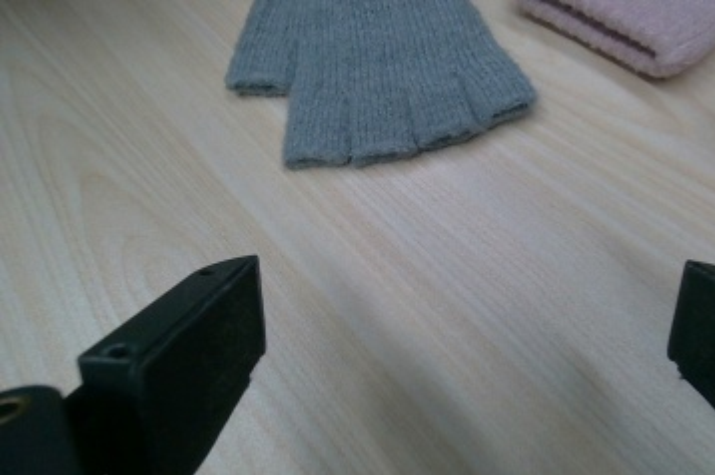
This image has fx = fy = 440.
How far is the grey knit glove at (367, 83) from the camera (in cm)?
17.2
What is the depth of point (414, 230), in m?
0.14
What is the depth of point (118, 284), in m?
0.14
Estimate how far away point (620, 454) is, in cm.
11.2
